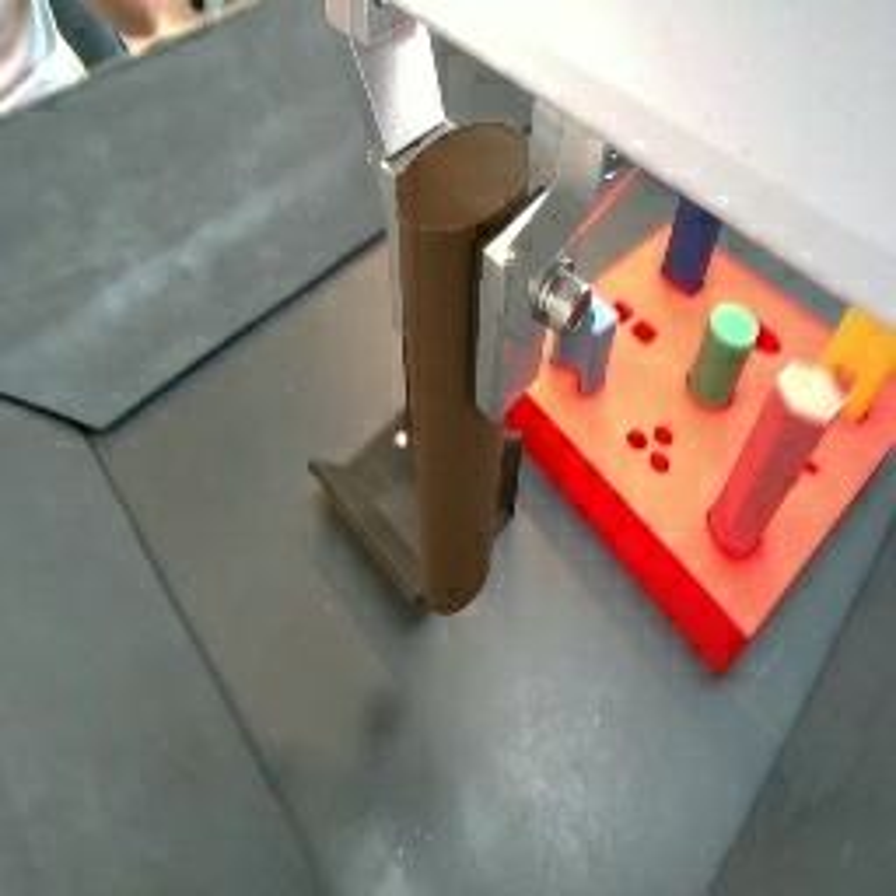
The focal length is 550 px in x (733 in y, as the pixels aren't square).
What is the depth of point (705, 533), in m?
0.360
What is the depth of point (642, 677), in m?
0.367
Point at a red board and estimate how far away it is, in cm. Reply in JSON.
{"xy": [645, 463], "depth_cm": 38.8}
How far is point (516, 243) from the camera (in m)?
0.108
